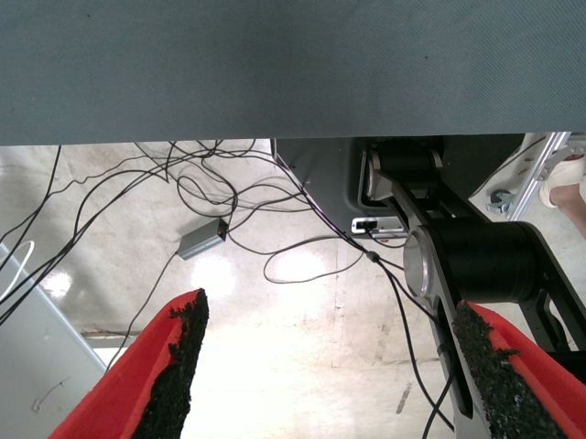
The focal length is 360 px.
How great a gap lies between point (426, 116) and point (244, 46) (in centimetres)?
10.3

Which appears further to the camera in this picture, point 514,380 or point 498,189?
point 498,189

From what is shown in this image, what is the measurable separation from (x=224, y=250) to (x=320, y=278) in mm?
472

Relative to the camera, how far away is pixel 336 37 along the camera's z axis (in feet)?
0.55

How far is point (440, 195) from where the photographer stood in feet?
2.49

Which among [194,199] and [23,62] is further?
[194,199]

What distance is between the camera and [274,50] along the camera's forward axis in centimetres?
16.9

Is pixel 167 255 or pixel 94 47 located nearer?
pixel 94 47

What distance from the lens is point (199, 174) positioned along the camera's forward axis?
1.28 m

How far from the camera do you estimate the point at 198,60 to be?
0.17 m

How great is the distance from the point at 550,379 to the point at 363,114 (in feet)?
0.51

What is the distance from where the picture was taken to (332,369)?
230.1 cm

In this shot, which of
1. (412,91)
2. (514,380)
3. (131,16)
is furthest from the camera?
(412,91)

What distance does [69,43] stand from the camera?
6.43 inches

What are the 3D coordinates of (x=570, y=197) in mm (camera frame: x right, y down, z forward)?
(927, -90, 1203)

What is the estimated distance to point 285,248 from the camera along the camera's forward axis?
154.5cm

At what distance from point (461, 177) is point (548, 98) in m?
0.80

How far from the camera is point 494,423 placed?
0.08 metres

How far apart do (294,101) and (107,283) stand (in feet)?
5.79

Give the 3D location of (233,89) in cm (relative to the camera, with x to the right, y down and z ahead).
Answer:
(-3.4, -6.8, 18.1)

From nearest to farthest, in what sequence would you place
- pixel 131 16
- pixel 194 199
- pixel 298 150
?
pixel 131 16 < pixel 298 150 < pixel 194 199

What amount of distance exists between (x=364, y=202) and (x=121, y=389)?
3.027 feet

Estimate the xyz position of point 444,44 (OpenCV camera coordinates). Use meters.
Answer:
(0.071, -0.087, 0.171)
